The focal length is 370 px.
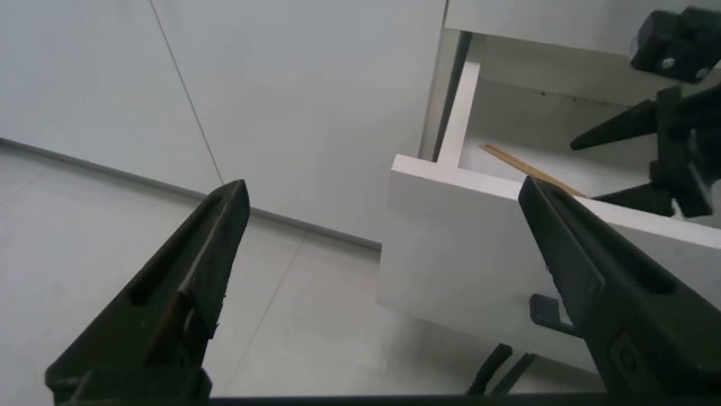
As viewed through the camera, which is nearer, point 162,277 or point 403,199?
point 162,277

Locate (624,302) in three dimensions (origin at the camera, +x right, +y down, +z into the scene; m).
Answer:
(0.057, 0.021, 0.077)

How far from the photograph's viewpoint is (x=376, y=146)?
0.53 meters

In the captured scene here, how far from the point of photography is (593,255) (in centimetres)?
9.0

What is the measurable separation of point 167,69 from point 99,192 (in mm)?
518

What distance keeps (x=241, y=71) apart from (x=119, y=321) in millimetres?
494

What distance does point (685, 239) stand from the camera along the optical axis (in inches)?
9.05

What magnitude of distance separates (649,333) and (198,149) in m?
0.69

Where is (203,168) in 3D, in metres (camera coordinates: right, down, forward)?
(-0.289, -0.070, 0.696)

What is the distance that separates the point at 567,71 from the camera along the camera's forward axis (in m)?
0.57

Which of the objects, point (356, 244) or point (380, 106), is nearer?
point (380, 106)

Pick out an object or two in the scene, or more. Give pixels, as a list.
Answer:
- chopstick (530, 173)

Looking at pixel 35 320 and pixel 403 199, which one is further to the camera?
pixel 35 320

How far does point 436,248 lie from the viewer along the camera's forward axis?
31.5cm

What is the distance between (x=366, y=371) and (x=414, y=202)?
46.5 cm

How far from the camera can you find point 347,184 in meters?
0.60

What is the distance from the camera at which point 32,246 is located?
0.80 metres

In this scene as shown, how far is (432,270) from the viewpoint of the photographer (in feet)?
1.11
